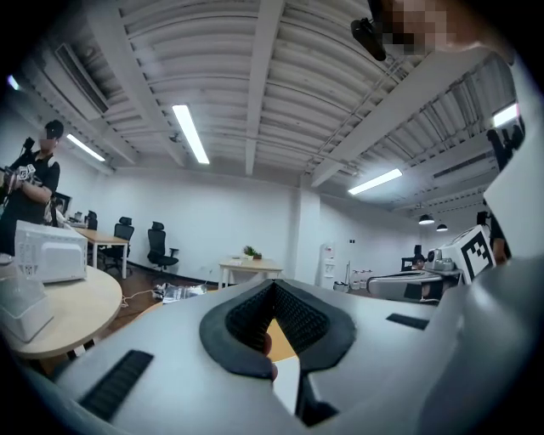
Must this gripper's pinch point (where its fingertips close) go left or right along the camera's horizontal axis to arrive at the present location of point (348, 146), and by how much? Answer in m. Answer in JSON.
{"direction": "right", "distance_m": 1.243}

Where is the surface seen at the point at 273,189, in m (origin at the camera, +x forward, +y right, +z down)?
(3.202, -0.009, -0.737)

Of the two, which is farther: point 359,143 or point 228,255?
point 228,255

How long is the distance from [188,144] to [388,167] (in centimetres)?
459.1

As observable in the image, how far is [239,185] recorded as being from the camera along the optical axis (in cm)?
303.0

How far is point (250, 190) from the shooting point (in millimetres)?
3073

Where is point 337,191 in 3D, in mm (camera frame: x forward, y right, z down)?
(3586, 1930, -798)

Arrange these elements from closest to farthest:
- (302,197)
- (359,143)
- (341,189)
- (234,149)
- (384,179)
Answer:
1. (359,143)
2. (384,179)
3. (234,149)
4. (302,197)
5. (341,189)

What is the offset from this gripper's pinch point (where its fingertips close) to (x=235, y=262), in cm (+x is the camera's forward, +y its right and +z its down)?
(198.9, -65.8, 70.8)

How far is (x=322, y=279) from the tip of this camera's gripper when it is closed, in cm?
330.8

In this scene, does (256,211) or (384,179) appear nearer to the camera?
(384,179)

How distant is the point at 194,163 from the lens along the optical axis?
2841 mm

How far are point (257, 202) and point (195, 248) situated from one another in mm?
1831

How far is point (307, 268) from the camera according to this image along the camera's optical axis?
2.919 meters

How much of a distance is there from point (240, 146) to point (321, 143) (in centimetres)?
166.4

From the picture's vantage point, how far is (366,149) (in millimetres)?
2006

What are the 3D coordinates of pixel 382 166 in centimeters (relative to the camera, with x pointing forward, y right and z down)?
(232.0, 249.6, -120.0)

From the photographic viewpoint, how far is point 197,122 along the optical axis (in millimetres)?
1809

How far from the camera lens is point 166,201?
2602 mm

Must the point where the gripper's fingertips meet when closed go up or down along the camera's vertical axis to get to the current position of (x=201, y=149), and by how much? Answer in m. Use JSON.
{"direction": "up", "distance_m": 1.112}

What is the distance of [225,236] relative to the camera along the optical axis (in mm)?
2817

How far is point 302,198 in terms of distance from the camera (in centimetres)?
313.3

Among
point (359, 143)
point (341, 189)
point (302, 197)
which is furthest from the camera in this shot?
point (341, 189)

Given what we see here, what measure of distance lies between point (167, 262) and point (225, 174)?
2.363 metres

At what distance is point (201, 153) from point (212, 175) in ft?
3.895

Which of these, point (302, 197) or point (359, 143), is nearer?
point (359, 143)

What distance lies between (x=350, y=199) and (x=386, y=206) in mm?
2000
